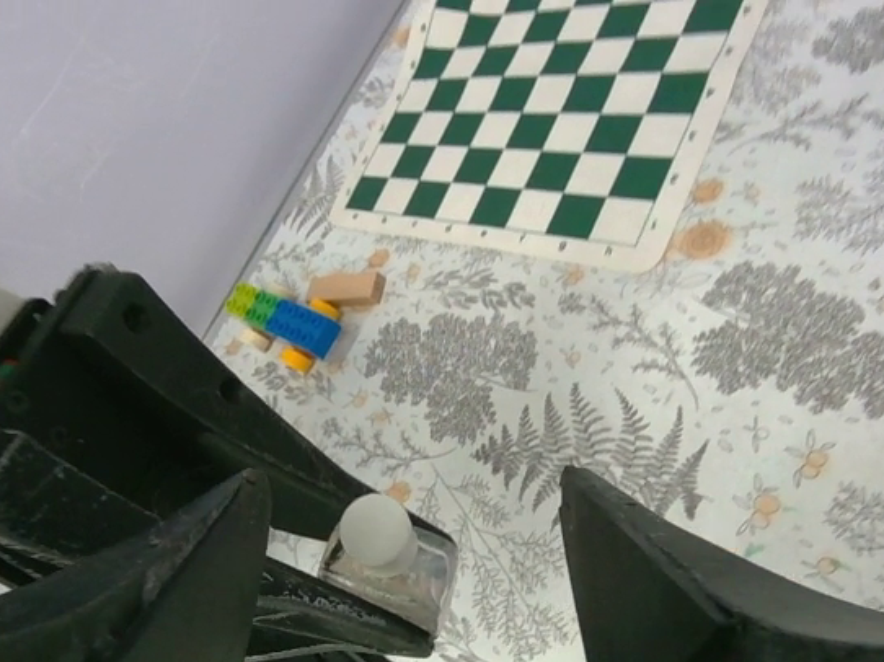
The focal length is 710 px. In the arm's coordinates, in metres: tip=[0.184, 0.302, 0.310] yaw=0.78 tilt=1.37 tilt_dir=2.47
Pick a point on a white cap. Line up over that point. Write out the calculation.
White cap: at (377, 537)
Going straight down, the gripper lands at: (708, 644)
Offset right in the image ≈ -0.023 m
Offset up in the image ≈ -0.002 m
Image right, in the arm's axes = (cos(yaw), sin(yaw)) = (cos(0.78), sin(0.78)) = (0.711, 0.703)
Image up, in the arm's axes = (-sin(yaw), cos(yaw)) = (-0.703, 0.711)
Move = offset right × image right + offset up × image up = -0.023 × (0.711, 0.703) + (-0.002) × (-0.703, 0.711) = (-0.015, -0.018) m
Goal = tip + move = (0.184, 0.302) + (-0.015, -0.018) = (0.169, 0.284) m
Length of the move = √((-0.015)² + (-0.018)²) = 0.023 m
Already lined up (within 0.02 m)? 0.023 ≥ 0.02, so no
